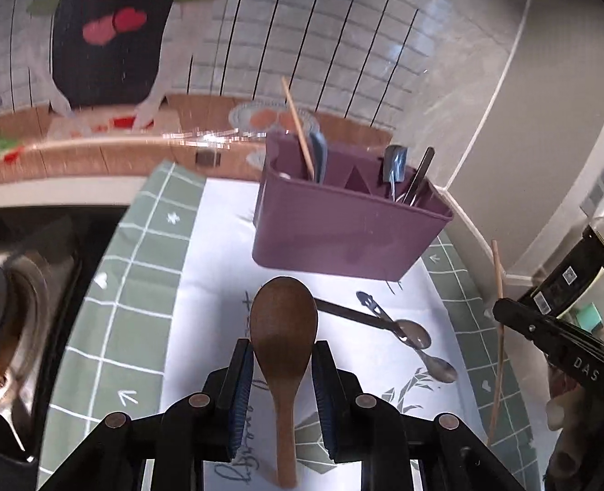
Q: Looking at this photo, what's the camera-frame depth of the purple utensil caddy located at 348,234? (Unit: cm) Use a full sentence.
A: Seen from the camera, the purple utensil caddy located at 348,234 lies at a depth of 25.1 cm.
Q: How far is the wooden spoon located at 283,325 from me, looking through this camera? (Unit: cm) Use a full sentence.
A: The depth of the wooden spoon located at 283,325 is 13.8 cm.
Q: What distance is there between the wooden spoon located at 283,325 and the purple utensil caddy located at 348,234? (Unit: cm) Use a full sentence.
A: Going straight from the wooden spoon located at 283,325 to the purple utensil caddy located at 348,234 covers 13.4 cm.
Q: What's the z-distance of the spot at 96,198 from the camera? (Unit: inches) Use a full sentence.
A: From the lens, the spot at 96,198 is about 10.9 in away.
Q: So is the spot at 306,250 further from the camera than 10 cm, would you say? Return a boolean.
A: true
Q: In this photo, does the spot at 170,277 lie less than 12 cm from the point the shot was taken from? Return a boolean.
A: false
